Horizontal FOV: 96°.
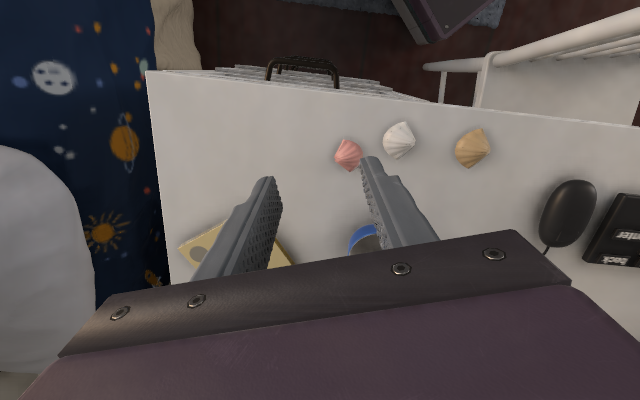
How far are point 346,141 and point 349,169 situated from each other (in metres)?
0.04

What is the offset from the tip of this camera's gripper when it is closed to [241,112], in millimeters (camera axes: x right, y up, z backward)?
(-100, 102, -188)

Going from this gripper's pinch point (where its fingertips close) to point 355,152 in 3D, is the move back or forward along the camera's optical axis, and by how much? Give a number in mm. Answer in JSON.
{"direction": "forward", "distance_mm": 200}

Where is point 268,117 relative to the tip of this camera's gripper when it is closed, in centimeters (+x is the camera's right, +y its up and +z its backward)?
(-6.6, 9.6, -19.0)

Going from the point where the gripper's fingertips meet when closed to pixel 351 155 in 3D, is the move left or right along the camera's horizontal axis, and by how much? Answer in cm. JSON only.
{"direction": "right", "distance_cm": 4.2}

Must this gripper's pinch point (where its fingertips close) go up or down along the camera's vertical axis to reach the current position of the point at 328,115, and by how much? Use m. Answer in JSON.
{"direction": "up", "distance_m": 0.099}

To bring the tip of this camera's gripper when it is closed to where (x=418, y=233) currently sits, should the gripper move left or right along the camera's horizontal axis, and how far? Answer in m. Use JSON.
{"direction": "right", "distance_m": 0.033}

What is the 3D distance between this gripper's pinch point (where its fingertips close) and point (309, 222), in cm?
25.6

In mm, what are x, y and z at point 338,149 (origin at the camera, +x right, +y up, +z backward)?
(25, 67, -388)

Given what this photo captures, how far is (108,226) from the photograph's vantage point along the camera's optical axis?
57.3cm

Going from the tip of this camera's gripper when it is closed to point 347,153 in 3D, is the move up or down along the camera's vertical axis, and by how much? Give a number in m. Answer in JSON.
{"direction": "up", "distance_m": 0.051}

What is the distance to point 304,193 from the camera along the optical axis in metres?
0.42

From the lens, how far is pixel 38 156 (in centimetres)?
46.4

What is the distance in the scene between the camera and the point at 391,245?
9.5 centimetres

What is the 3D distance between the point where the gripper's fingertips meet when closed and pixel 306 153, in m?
0.22

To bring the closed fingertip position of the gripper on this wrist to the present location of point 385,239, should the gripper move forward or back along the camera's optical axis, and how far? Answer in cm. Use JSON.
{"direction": "back", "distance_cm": 7.5}

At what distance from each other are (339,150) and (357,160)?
1.09 inches

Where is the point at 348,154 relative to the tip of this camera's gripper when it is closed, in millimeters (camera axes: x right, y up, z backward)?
(38, 50, -197)

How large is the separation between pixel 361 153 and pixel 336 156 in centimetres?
3.4

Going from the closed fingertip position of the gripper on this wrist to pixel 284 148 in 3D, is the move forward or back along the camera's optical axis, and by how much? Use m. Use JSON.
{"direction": "forward", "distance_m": 0.207}
